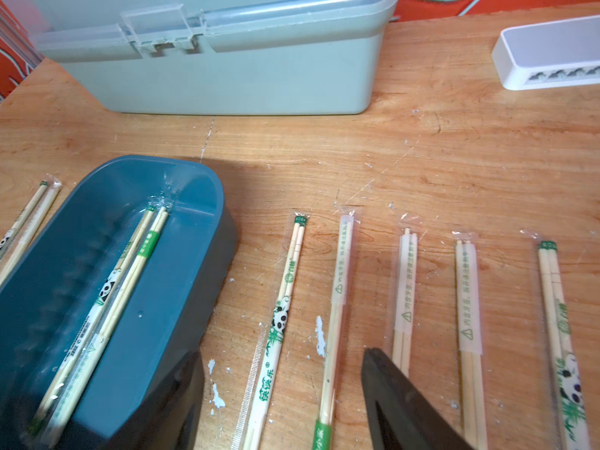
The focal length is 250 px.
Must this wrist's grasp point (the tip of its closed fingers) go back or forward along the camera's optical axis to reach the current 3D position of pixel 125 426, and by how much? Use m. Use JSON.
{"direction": "back", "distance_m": 0.036}

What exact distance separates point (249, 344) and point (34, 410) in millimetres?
191

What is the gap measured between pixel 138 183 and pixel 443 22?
0.434m

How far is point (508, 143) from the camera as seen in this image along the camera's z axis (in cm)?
25.2

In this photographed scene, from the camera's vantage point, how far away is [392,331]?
0.644ft

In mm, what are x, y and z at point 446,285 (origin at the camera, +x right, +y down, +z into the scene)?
(113, 44, 206)

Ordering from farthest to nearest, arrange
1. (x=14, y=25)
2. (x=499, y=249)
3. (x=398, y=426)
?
(x=14, y=25), (x=499, y=249), (x=398, y=426)

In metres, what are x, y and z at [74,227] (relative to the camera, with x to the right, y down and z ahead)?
(-0.218, 0.002, 0.228)

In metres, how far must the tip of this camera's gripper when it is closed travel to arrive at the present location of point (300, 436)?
0.118

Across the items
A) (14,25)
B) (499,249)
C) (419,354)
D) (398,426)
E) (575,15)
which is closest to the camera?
(398,426)

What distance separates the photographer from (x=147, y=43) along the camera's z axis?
247 mm

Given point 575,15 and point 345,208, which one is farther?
point 575,15

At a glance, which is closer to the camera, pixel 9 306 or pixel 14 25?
pixel 9 306

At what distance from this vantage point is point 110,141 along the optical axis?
36.6 centimetres

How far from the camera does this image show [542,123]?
256mm

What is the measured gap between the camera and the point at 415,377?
0.182m

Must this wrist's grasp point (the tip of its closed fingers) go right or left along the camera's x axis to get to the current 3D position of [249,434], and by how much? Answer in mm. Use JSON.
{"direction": "left", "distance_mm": 29}

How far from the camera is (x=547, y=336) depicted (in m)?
0.183

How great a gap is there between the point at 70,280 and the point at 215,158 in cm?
19.0

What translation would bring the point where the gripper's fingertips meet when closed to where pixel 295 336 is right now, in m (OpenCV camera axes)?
(0.002, 0.035, 0.108)

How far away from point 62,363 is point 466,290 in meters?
0.344

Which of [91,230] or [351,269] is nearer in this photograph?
[351,269]

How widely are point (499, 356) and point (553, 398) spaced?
0.030 m

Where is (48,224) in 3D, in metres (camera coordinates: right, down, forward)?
(-0.228, -0.001, 0.212)

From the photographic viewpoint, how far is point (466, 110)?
0.912 ft

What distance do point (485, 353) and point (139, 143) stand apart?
0.444m

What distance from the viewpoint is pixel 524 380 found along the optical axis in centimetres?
17.4
